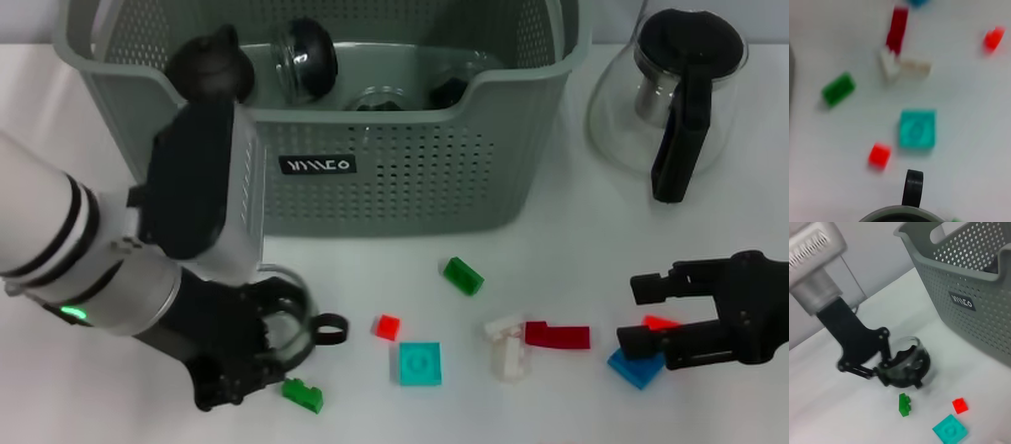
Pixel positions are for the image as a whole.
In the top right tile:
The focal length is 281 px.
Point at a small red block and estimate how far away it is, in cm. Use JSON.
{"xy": [880, 155], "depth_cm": 25.8}
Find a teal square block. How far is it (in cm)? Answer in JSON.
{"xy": [917, 130], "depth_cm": 26.4}
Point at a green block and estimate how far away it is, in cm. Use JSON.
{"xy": [838, 89], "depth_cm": 28.8}
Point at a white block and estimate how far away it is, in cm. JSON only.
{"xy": [903, 69], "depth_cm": 29.5}
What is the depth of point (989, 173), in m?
0.240
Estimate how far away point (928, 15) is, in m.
0.314
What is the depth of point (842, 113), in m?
0.273
